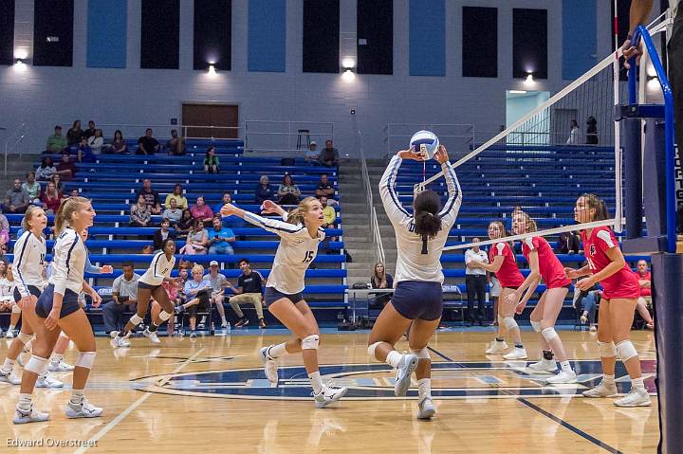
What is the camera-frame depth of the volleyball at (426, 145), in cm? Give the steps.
Opposite edges: (413, 134), (436, 152)
Real span across the line of sight ≈ 23.9 cm
Span in the image = √((436 - 413)² + (152 - 134)²) = 29 px
Focal length ≈ 700 px
Depth = focal length · real span / span in the image = 700 · 23.9 / 29 = 576.9 cm
